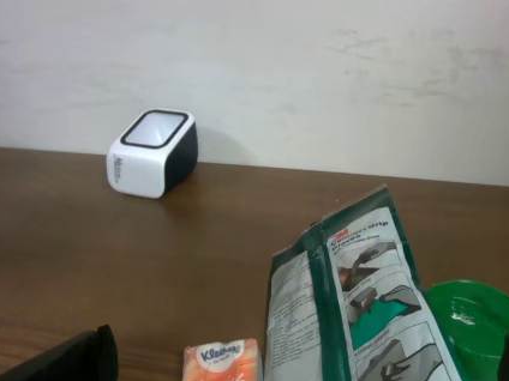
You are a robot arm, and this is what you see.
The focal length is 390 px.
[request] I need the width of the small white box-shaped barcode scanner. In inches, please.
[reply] approximately 4.8 inches
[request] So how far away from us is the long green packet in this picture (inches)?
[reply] approximately 8.9 inches
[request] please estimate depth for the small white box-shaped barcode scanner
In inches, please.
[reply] approximately 20.1 inches
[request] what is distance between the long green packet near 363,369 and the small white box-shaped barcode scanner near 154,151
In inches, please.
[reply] approximately 15.9 inches
